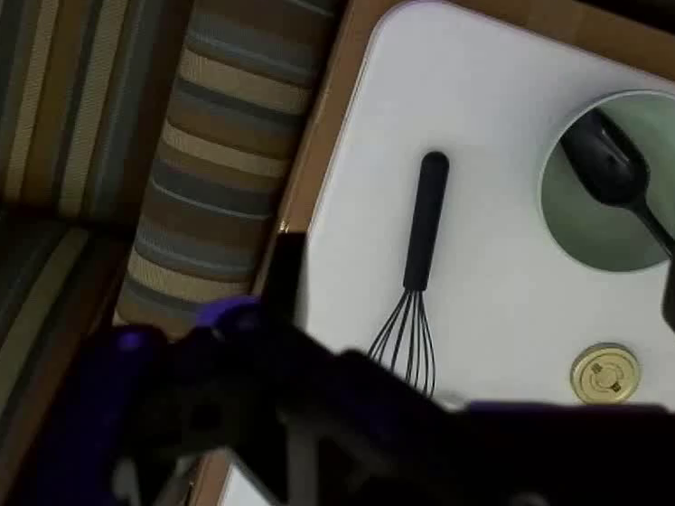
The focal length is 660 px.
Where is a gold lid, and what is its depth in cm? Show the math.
Pixel: (604, 371)
Endpoints: (571, 373), (640, 373)
Size in pixels = 640 - 571 = 69 px
Physical size: about 6.7 cm
Depth = focal length * physical size / size in pixels = 660 * 6.7 / 69 = 64.1 cm
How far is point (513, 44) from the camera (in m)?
0.555
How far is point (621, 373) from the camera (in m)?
0.637
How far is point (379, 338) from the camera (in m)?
0.617
